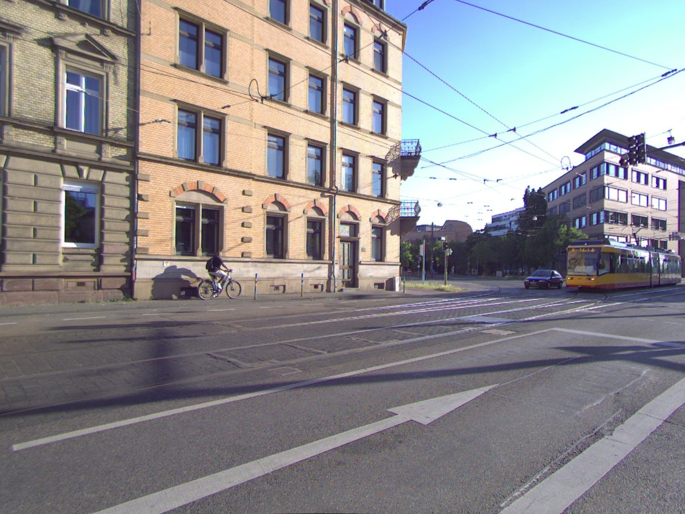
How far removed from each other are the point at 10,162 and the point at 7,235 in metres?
2.08

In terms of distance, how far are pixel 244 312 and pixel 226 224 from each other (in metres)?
6.27

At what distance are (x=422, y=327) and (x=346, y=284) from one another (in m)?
12.4

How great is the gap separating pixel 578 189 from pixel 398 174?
6101 centimetres

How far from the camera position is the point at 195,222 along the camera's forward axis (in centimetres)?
1627

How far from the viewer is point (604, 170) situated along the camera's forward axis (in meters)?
66.2

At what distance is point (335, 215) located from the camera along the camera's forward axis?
71.2ft

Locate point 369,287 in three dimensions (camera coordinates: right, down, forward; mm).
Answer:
(1459, 1596, 23347)

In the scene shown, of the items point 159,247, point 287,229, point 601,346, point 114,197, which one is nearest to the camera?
point 601,346

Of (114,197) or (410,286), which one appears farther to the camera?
(410,286)

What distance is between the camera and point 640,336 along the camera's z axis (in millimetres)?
9160

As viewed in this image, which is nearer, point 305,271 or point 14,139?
point 14,139

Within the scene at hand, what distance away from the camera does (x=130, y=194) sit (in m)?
14.6

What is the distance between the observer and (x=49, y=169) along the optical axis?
12.8 m

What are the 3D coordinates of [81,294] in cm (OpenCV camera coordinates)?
(-854, 116, 1342)

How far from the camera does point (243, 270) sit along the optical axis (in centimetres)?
1772

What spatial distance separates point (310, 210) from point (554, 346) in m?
14.5

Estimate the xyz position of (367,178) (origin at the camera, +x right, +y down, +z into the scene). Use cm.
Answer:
(136, -419, 2347)

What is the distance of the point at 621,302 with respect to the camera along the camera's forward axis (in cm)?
1747

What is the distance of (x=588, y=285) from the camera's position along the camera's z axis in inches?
1176

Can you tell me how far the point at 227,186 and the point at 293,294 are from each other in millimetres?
5136

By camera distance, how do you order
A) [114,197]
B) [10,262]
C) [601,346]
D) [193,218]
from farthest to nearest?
[193,218] > [114,197] > [10,262] > [601,346]

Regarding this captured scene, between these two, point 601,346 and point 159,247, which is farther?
point 159,247
